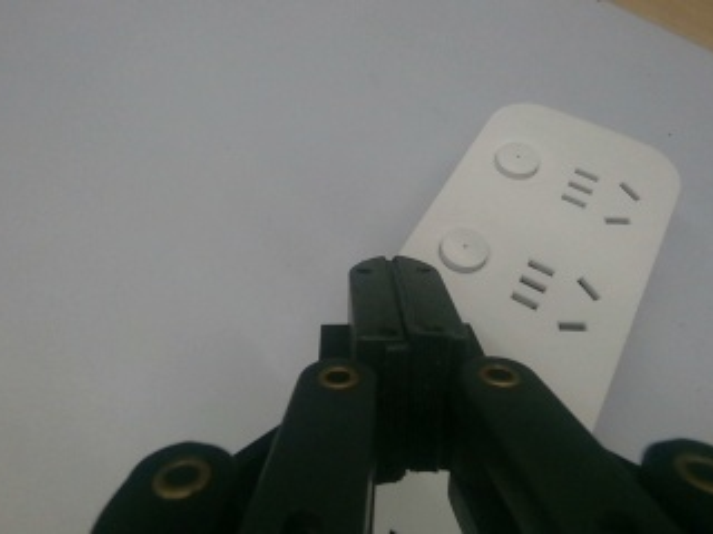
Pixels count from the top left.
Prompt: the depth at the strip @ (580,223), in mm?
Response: 150

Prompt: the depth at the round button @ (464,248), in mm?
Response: 145

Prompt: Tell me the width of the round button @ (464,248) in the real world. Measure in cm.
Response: 1.4

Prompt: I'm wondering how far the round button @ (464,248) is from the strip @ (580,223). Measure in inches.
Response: 1.5

